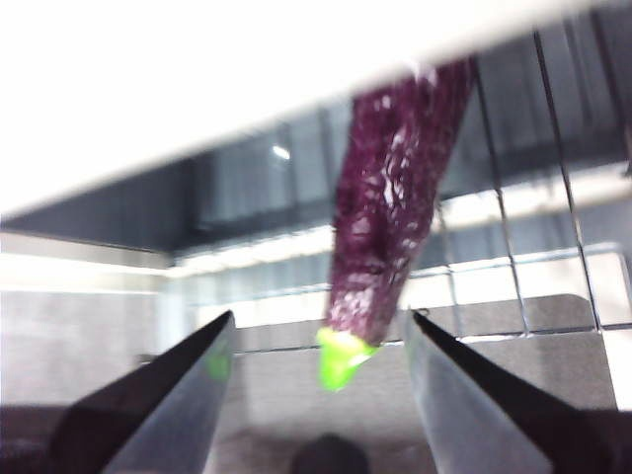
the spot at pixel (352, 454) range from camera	10.3 inches
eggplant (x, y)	(390, 211)
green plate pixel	not in the image
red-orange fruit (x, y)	red-orange fruit not visible
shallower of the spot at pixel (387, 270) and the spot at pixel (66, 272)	the spot at pixel (387, 270)
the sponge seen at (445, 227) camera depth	sponge not found
